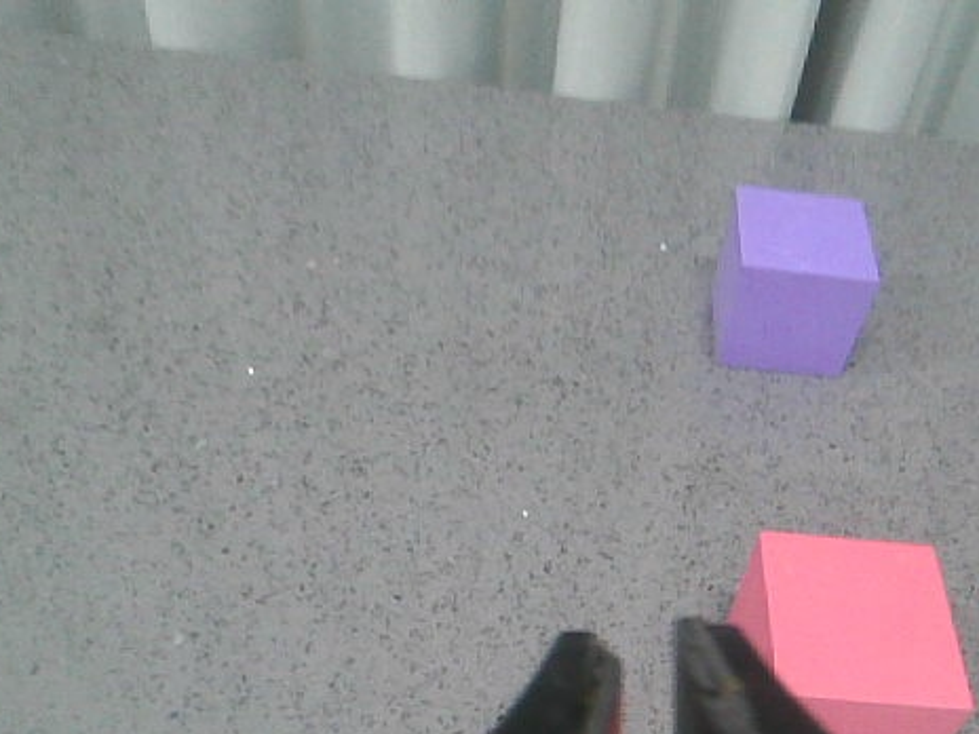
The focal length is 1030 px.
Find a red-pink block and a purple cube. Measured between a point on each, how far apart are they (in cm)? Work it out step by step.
Red-pink block: at (847, 616), depth ≈ 32.3 cm
Purple cube: at (796, 285), depth ≈ 44.7 cm
Gap in the image plane ≈ 12.4 cm
Depth gap = 44.7 - 32.3 = 12.4 cm
Straight-line distance = sqrt(gap in the image plane^2 + depth gap^2) = sqrt(12.4^2 + 12.4^2) = 17.5 cm
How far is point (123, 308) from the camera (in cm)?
45.3
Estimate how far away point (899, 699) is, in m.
0.306
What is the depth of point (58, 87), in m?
0.556
